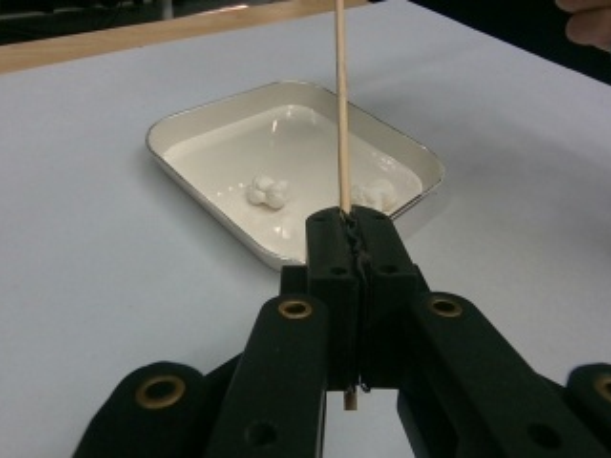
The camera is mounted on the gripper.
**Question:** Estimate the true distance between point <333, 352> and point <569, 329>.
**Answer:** Just about 19.2 cm.

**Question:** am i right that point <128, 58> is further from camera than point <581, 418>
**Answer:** yes

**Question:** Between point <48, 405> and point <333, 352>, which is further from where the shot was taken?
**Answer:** The more distant is point <48, 405>.

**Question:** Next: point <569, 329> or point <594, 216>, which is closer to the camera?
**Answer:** Point <569, 329> is closest.

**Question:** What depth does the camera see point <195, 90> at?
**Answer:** Around 33.5 cm.

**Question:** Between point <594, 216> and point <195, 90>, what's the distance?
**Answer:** Somewhere around 31.2 cm.

